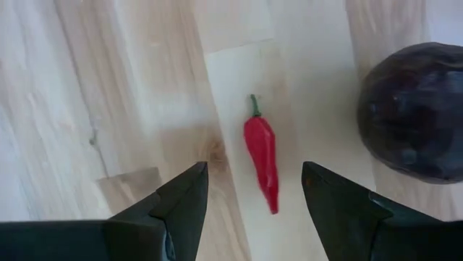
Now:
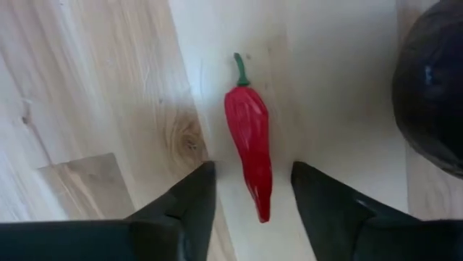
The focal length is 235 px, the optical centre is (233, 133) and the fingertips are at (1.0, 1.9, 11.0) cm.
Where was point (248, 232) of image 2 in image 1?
[260, 223]
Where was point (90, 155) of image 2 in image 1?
[138, 169]
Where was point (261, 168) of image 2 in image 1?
[270, 174]
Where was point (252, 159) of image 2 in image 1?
[264, 168]
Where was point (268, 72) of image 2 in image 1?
[273, 107]
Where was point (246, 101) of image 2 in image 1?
[259, 127]
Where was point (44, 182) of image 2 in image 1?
[99, 191]
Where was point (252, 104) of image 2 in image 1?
[264, 129]
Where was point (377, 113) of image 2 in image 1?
[349, 134]
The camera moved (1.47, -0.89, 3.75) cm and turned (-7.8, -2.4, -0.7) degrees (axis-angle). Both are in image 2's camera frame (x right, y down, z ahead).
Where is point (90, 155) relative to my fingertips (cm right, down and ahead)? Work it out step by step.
Match in image 1: (138, 169)
Lens distortion: small
Without the rotation = (138, 169) rotated by (7.8, 2.4, 0.7) degrees = (150, 135)
Shift in x = 150 − 90 = 60 px
Pixels from centre = 150 − 233 = -83 px
Depth = (focal length × move right − pixels from centre × move ahead) / shift = (235 × 1.47 − (-83) × 3.75) / 60 = (345.45 − (-311.25)) / 60 = 656.7 / 60 = 10.9 cm
Right of the camera = (x − centre x) × depth / focal length = (90 − 233) × 10.9 / 235 = -6.6 cm
Down from the camera = (y − centre y) × depth / focal length = (155 − 133) × 10.9 / 235 = 1.0 cm
From the fingertips = (right, down, depth) − fingertips = (-6.6, 1.0, 10.9) − (1.0, 1.9, 11.0) = (-7.6, -0.9, -0.1) cm
Between the fingers? no
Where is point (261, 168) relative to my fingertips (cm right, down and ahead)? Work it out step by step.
Match in image 1: (270, 174)
Lens distortion: small
Without the rotation = (270, 174) rotated by (7.8, 2.4, 0.7) degrees = (279, 142)
Shift in y = 142 − 168 = -26 px
Pixels from centre = 142 − 133 = 9 px
Depth = (focal length × move down − pixels from centre × move ahead) / shift = (235 × (-0.89) − 9 × 3.75) / (-26) = (-209.15 − 33.75) / (-26) = -242.9 / (-26) = 9.3 cm
Right of the camera = (x − centre x) × depth / focal length = (261 − 233) × 9.3 / 235 = 1.1 cm
Down from the camera = (y − centre y) × depth / focal length = (168 − 133) × 9.3 / 235 = 1.4 cm
From the fingertips = (right, down, depth) − fingertips = (1.1, 1.4, 9.3) − (1.0, 1.9, 11.0) = (0.1, -0.5, -1.7) cm
Between the fingers? maybe
